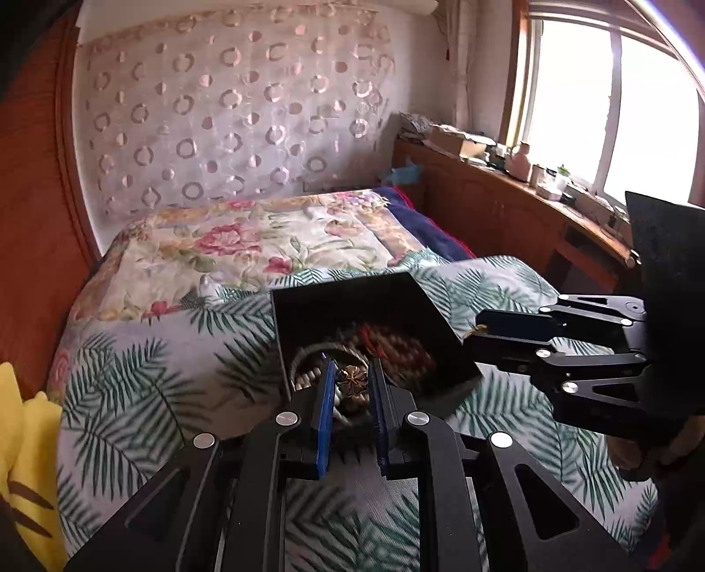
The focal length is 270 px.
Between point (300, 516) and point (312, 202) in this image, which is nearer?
point (300, 516)

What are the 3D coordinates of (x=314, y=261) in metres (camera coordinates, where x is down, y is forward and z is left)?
(-0.121, 0.852, 0.119)

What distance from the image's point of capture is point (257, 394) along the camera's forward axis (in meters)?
0.204

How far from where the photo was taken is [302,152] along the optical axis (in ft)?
5.710

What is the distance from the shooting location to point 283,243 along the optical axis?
3.069 ft

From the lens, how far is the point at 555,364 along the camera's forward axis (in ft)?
0.321

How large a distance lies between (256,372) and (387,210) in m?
1.144

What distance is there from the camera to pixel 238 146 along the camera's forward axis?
1.530 meters

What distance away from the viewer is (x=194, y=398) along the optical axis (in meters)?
0.190

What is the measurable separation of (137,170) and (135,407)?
1959mm

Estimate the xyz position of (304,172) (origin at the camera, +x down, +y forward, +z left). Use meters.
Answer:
(-0.954, 1.857, 0.356)

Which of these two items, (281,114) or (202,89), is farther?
(281,114)

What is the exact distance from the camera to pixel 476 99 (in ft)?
4.834

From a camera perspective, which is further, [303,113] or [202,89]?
[303,113]

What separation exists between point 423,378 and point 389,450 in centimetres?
14.9

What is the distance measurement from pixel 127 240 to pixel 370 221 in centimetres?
107.2

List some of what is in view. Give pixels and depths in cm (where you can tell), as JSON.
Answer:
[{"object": "small bronze flower-shaped metal ornament", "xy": [350, 379], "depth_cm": 19.4}, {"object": "bright window", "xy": [616, 101]}, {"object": "wooden counter", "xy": [506, 197], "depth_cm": 120.8}, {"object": "open black rectangular box", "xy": [343, 303], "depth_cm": 24.1}]

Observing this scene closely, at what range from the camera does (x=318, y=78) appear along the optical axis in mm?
1404
